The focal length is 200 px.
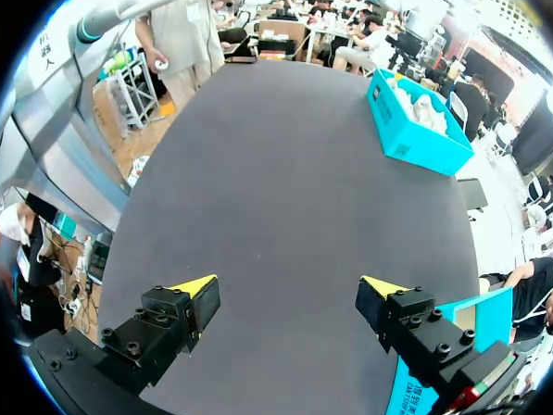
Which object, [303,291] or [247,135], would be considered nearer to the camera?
[303,291]

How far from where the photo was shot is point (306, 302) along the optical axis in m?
0.31

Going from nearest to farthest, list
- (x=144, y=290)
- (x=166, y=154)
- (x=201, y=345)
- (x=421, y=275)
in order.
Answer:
(x=201, y=345), (x=144, y=290), (x=421, y=275), (x=166, y=154)

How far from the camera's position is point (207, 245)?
34.6 cm

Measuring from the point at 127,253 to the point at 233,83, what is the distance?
65.8 cm

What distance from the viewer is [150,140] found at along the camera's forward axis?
1.53 meters

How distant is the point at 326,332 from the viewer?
280mm

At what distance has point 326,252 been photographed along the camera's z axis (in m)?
0.35

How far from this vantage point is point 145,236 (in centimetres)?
34.5

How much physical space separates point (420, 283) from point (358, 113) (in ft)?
1.80

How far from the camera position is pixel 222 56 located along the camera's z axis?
83.0 cm

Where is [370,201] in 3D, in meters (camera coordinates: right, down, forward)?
(0.212, -0.014, 0.403)

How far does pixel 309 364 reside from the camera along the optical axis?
0.25m

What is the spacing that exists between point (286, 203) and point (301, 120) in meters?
0.28

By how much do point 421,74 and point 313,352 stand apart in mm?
5092

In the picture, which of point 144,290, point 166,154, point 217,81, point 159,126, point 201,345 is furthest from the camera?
point 159,126

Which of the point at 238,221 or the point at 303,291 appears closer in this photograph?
the point at 303,291

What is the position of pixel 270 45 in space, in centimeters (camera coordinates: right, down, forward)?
(-11.2, -201.7, 181.8)

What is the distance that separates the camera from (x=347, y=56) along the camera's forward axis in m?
1.66

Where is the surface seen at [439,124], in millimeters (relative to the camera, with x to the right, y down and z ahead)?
(548, -287, 444)

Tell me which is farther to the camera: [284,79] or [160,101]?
[160,101]

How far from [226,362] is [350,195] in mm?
418

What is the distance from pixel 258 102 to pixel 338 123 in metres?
0.26
